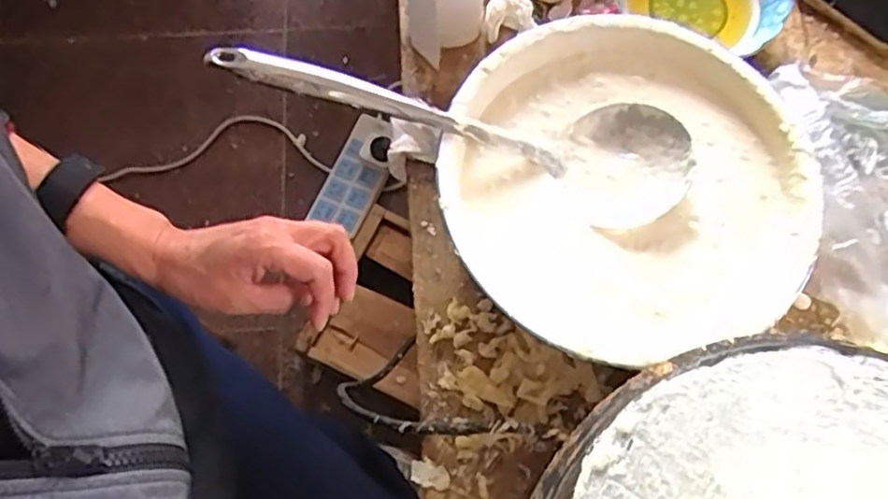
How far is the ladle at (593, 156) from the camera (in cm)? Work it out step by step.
Endpoints: (204, 62), (689, 132)
Real size: about 37.9 cm
Size in the image = sqrt((689 - 204)^2 + (132 - 62)^2) = 490 px
Focal length: about 680 px
Depth = focal length * real size / size in the image = 680 * 37.9 / 490 = 52.6 cm
